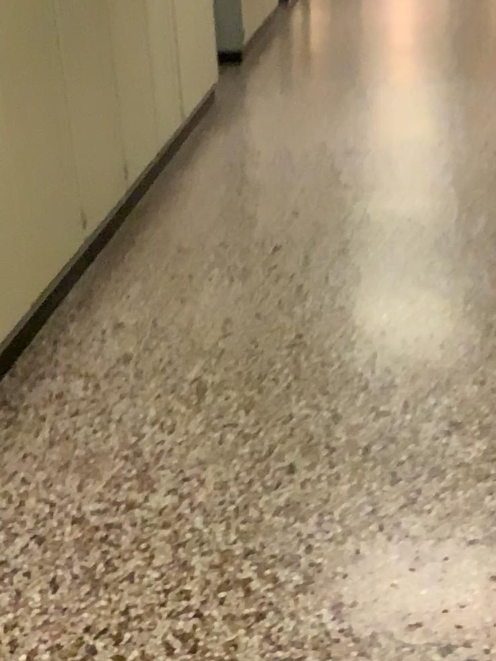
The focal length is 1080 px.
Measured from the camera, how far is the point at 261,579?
7.39 feet

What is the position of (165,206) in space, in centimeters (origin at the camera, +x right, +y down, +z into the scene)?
(-36, -55, 476)

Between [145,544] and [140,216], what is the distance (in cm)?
246

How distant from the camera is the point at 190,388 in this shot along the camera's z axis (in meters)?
3.12

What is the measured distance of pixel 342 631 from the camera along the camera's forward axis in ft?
6.83

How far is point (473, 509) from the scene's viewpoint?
8.01ft

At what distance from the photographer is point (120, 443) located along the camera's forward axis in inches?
112

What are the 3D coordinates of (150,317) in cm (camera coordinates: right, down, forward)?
(-33, -4, 363)

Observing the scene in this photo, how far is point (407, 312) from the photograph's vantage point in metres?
3.55

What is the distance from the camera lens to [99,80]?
4.13m

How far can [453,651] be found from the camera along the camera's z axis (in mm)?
2008

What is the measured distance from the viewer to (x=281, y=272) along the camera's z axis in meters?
3.95

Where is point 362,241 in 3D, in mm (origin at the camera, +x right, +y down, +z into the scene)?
(450, -348, 4213)
